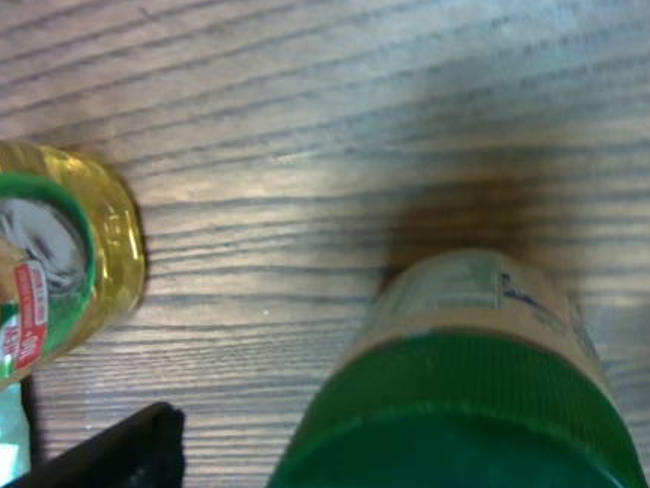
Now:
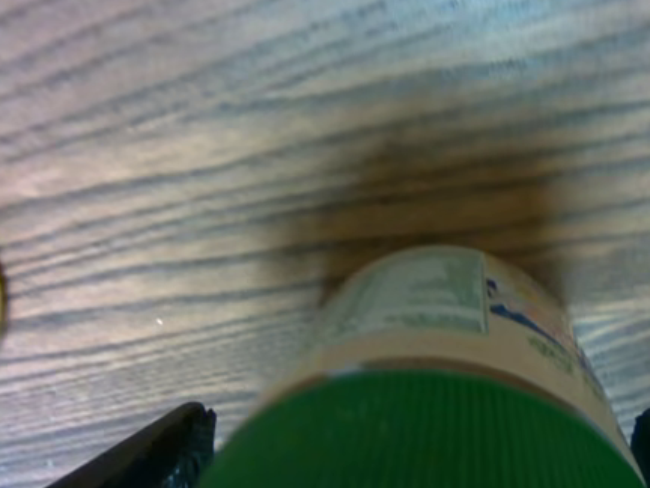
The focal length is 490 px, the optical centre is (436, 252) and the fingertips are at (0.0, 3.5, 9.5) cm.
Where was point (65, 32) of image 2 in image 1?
[236, 80]
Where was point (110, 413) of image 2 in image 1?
[211, 380]
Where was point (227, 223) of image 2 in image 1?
[336, 242]
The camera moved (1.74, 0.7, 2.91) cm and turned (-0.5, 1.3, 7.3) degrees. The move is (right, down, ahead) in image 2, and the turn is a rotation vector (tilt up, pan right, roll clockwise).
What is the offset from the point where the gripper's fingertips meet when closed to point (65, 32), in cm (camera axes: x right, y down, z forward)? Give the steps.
Match in image 1: (236, 80)
Lens distortion: small
Without the rotation = (236, 80) rotated by (0.5, -1.3, -7.3) degrees = (201, 101)
Shift in x = 201 - 65 = 136 px
Pixels from centre = 201 - 436 = -235 px
Depth = (focal length * move right - pixels from centre * move ahead) / shift = (490 * 1.74 - (-235) * 2.91) / 136 = (852.6 - (-683.85)) / 136 = 1536.45 / 136 = 11.3 cm
Right of the camera = (x - centre x) * depth / focal length = (65 - 436) * 11.3 / 490 = -8.6 cm
Down from the camera = (y - centre y) * depth / focal length = (32 - 252) * 11.3 / 490 = -5.1 cm
Offset = (right, down, depth) - fingertips = (-8.6, -5.1, 11.3) - (0.0, 3.5, 9.5) = (-8.6, -8.6, 1.8) cm
If I closed now, would that point be between the fingertips? no
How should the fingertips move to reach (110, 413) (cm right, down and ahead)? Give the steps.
Match in image 1: (211, 380)
Lens distortion: small
Without the rotation = (211, 380) rotated by (0.5, -1.3, -7.3) degrees = (216, 405)
Shift in x = 216 - 110 = 106 px
Pixels from centre = 216 - 436 = -220 px
Depth = (focal length * move right - pixels from centre * move ahead) / shift = (490 * 1.74 - (-220) * 2.91) / 106 = (852.6 - (-640.2)) / 106 = 1492.8 / 106 = 14.1 cm
Right of the camera = (x - centre x) * depth / focal length = (110 - 436) * 14.1 / 490 = -9.4 cm
Down from the camera = (y - centre y) * depth / focal length = (413 - 252) * 14.1 / 490 = 4.6 cm
Offset = (right, down, depth) - fingertips = (-9.4, 4.6, 14.1) - (0.0, 3.5, 9.5) = (-9.4, 1.1, 4.6) cm
If I closed now, would that point be between the fingertips? no
